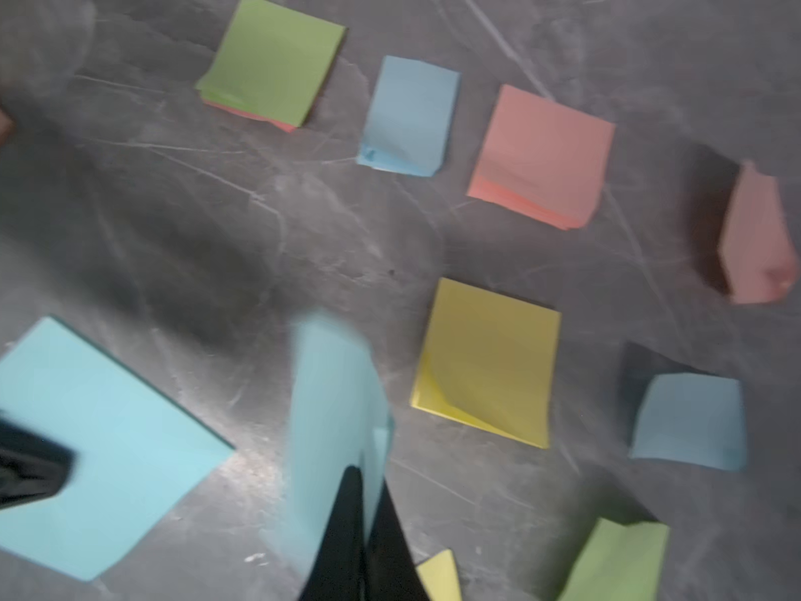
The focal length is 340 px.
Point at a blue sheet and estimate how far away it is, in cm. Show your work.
Pixel: (416, 88)
Edge pixels: (396, 172), (424, 62)
Apparent size = sqrt((424 - 396)^2 + (172 - 62)^2) = 114 px
Actual size ≈ 7.8 cm
Distance = focal length * actual size / apparent size = 340 * 7.8 / 114 = 23.3 cm
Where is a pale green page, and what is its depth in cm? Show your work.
Pixel: (263, 78)
Edge pixels: (220, 45), (323, 79)
Apparent size = sqrt((323 - 220)^2 + (79 - 45)^2) = 108 px
Actual size ≈ 7.7 cm
Distance = focal length * actual size / apparent size = 340 * 7.7 / 108 = 24.2 cm
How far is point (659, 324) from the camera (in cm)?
21.0
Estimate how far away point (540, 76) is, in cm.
22.5
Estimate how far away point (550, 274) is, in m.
0.21
